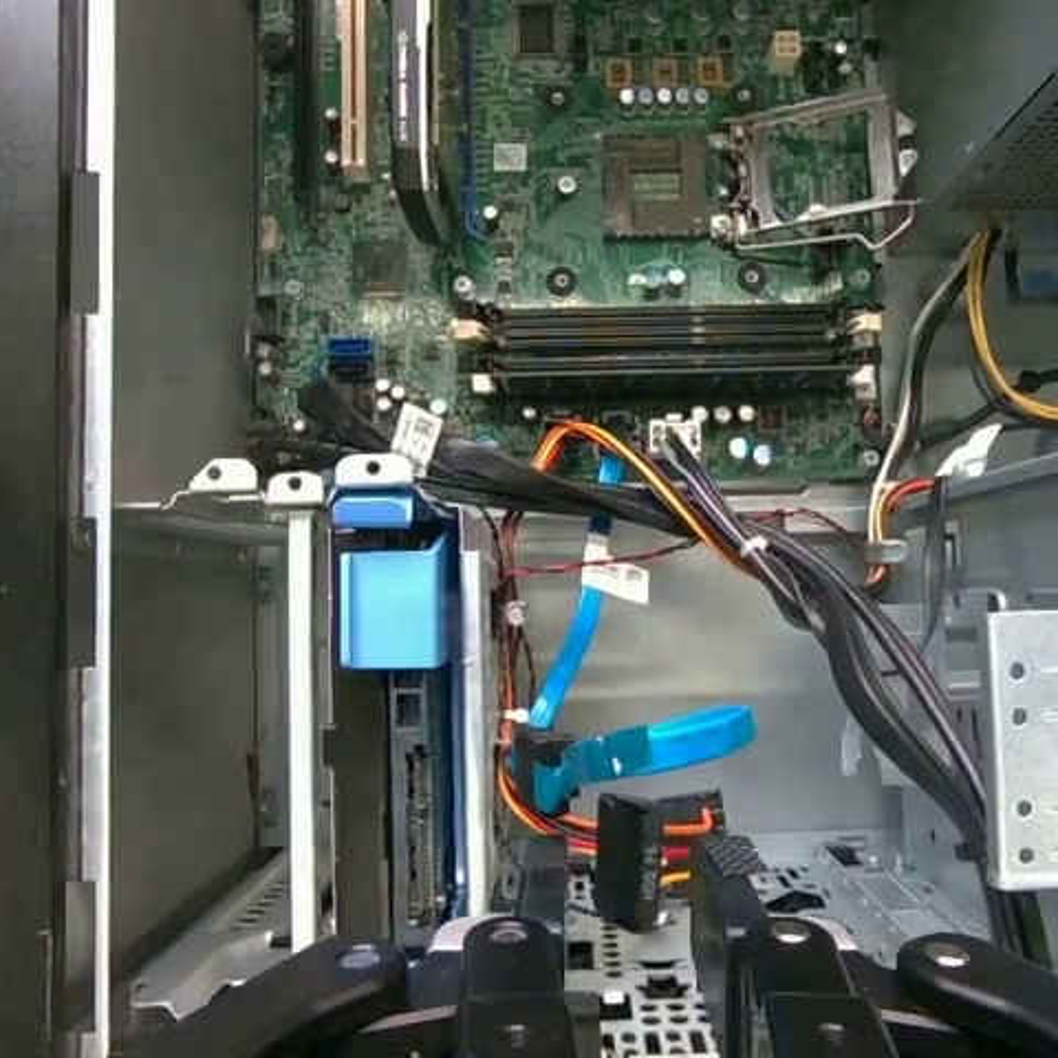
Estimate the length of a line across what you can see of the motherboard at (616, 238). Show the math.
True size ≈ 24.0 cm
Opposite edges: (260, 234), (881, 242)
Apparent size = sqrt((881 - 260)^2 + (242 - 234)^2) = 621 px
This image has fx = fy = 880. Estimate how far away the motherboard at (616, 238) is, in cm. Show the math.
Distance = focal length * true size / apparent size = 880 * 24.0 / 621 = 34.0 cm
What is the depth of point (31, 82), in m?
0.185
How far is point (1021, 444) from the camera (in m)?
0.345
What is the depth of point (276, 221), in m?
0.342
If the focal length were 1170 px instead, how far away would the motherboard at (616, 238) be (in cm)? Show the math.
Distance = focal length * true size / apparent size = 1170 * 24.0 / 621 = 45.2 cm
